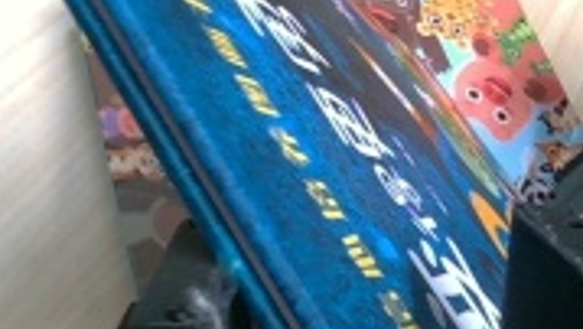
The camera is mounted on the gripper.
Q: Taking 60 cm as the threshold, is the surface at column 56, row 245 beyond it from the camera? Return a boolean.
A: false
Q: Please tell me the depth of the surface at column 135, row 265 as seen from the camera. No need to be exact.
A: around 28 cm
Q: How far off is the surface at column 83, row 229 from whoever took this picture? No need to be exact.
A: around 31 cm
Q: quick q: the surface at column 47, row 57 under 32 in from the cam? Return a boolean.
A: true
